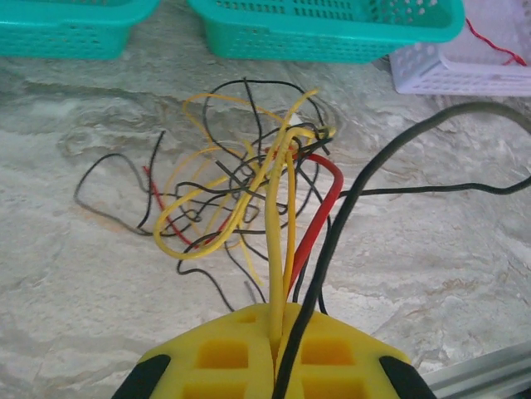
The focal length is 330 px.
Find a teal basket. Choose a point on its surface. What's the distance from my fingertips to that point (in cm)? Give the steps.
Where the fingertips would meet: pixel (274, 322), depth ≈ 9.3 cm
Teal basket: pixel (330, 31), depth ≈ 25.8 cm
Ahead = object depth - fingertip depth = 25.8 - 9.3 = 16.5 cm
Right of the fingertips ≈ 4.7 cm
Down from the fingertips ≈ -17.0 cm
Distance = √(ahead² + right² + down²) = √(16.5² + 4.7² + (-17.0)²) = 24.2 cm
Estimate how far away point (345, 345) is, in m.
0.069
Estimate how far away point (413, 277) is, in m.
0.363
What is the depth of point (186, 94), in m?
0.324
